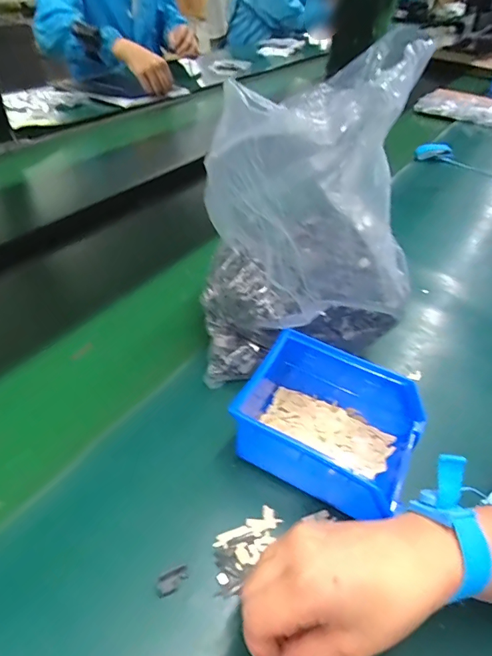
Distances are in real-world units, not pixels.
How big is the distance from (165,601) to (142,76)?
3.797 feet

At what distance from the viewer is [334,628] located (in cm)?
22.8

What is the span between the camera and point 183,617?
28.8cm

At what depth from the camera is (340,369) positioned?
0.38 meters

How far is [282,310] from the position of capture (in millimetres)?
387

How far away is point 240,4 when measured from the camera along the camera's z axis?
204.3cm

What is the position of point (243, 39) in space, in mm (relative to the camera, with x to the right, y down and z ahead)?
(-12, -1432, 2147)

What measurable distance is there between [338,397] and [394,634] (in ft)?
0.64

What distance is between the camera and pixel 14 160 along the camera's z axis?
860 mm

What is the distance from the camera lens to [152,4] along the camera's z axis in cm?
139.8

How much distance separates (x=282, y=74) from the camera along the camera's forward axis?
1324 millimetres

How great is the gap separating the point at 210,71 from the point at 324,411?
1533 millimetres

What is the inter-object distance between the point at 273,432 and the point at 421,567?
0.392 feet

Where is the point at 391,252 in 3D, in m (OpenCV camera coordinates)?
(0.144, -0.074, 0.426)

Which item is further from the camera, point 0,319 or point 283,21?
point 283,21

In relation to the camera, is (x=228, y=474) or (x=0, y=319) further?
(x=0, y=319)

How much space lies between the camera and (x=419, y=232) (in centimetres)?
66.8

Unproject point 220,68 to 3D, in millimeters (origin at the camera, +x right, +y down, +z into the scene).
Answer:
(-89, -896, 1495)

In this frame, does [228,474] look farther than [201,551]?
Yes

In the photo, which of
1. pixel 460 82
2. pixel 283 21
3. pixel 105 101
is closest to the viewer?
pixel 105 101

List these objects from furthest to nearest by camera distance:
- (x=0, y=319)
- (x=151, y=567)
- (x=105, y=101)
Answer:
(x=105, y=101) → (x=0, y=319) → (x=151, y=567)

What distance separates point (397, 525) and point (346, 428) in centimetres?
13.5

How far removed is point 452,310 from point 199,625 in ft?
1.49
